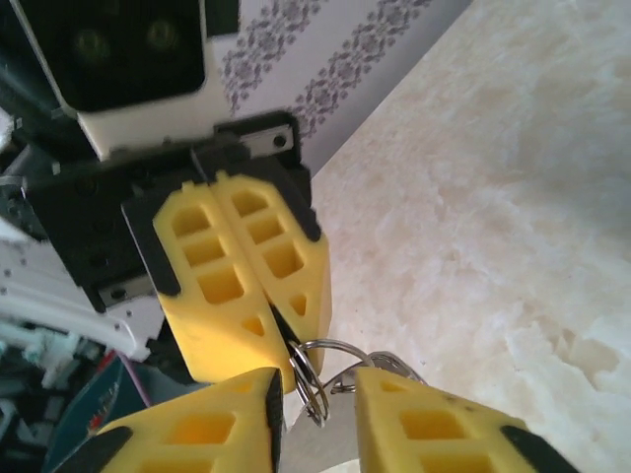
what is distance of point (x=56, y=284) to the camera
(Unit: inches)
15.9 in
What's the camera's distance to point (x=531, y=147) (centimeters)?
39.1 cm
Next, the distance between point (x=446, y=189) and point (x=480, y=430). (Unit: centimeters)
41.5 cm
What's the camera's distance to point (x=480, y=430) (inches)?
2.5 in
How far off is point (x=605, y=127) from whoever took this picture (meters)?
0.343 m
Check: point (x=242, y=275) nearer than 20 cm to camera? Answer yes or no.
yes
